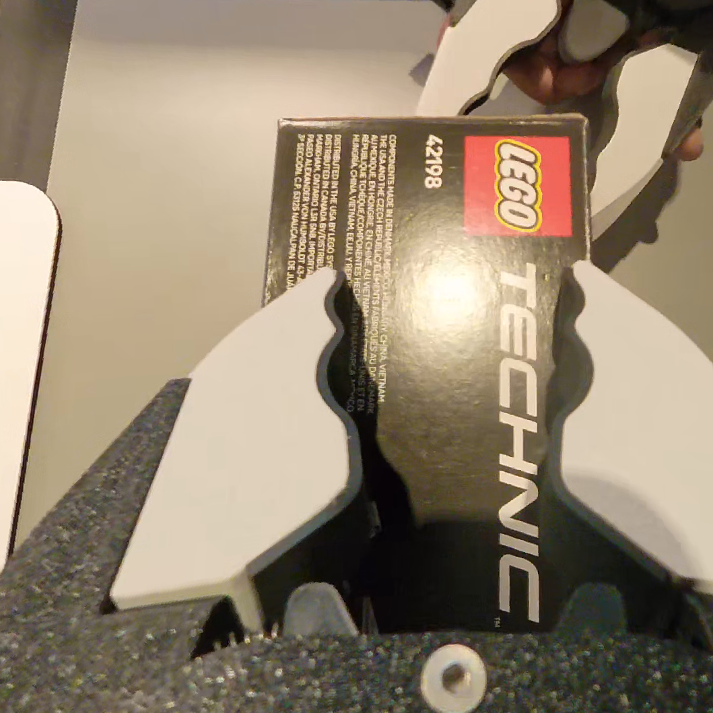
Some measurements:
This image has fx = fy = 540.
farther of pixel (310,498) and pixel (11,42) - Pixel (11,42)
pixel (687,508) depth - 6.5 centimetres
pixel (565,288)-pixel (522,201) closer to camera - Pixel (565,288)
